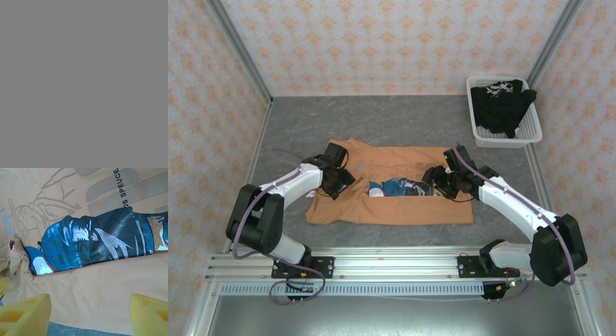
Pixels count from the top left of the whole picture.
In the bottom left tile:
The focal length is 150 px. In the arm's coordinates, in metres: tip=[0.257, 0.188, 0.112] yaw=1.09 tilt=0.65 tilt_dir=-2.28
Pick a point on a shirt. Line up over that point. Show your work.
Shirt: at (117, 288)
Where the gripper would land: (139, 256)
Offset right in the picture ≈ -0.025 m
Offset up in the picture ≈ -0.052 m
Picture right, in the arm's axes = (cos(yaw), sin(yaw)) = (cos(1.09), sin(1.09)) = (0.462, 0.887)
Picture up, in the arm's axes = (-sin(yaw), cos(yaw)) = (-0.887, 0.462)
Move = offset right * picture right + offset up * picture up = -0.025 * (0.462, 0.887) + (-0.052) * (-0.887, 0.462) = (0.035, -0.046) m
New position = tip + move = (0.257, 0.188) + (0.035, -0.046) = (0.292, 0.142) m
Length of the move = sqrt(0.035^2 + (-0.046)^2) = 0.058 m
Lined up before moving (within 0.02 m)? 0.058 >= 0.02, so no
